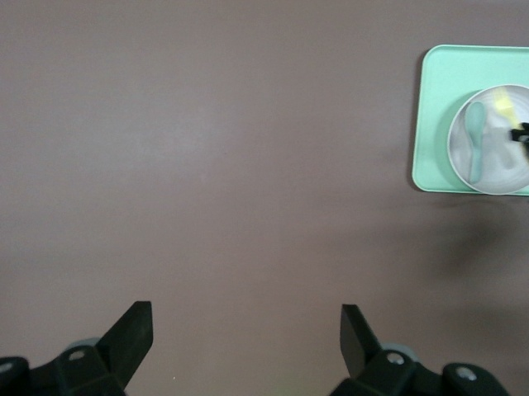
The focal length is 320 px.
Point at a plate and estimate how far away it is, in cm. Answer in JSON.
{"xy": [496, 164], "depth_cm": 59.5}
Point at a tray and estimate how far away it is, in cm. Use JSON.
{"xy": [438, 107], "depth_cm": 59.5}
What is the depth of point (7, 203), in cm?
63.2
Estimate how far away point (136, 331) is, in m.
0.133
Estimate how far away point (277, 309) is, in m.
0.647
